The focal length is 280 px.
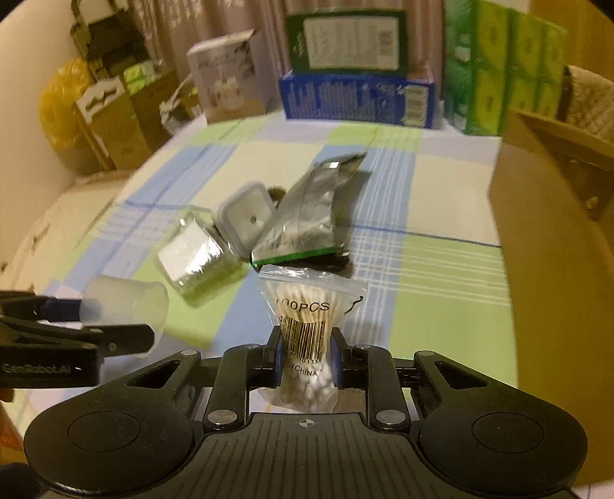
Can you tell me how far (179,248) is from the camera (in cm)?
27.2

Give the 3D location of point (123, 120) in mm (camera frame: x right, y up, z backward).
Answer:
(-750, 600, -897)

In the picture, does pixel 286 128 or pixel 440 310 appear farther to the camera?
pixel 286 128

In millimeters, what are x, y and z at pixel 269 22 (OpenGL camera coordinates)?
(-183, 1240, -1065)

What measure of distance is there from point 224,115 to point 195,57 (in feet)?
0.49

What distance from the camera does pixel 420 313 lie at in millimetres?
233

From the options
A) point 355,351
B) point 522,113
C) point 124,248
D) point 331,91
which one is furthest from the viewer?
point 331,91

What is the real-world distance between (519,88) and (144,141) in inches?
49.17

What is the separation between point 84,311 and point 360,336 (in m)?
0.23

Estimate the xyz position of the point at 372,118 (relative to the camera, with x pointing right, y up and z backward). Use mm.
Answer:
(118, 265, -457)

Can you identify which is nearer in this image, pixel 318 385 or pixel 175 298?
pixel 318 385

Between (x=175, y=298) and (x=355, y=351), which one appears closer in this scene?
(x=355, y=351)

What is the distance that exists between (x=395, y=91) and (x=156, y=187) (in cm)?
43.3

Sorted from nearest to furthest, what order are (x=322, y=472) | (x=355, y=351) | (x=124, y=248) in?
(x=322, y=472), (x=355, y=351), (x=124, y=248)

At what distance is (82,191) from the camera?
3.624ft

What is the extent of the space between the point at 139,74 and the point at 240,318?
57.26 inches

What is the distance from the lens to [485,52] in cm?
29.6

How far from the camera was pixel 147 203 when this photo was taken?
0.40 metres

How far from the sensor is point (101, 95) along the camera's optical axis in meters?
0.99

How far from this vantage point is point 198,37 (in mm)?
1182

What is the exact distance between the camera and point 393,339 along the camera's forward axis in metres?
0.22

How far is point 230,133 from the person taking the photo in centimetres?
50.8

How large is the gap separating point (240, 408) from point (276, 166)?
0.39 meters
